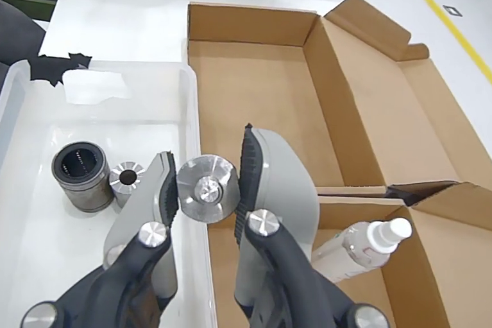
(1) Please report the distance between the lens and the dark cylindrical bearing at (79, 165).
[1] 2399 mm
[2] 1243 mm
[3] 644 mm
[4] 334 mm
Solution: [4]
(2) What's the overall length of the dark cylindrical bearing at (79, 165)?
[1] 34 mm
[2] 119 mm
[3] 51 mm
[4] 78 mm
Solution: [4]
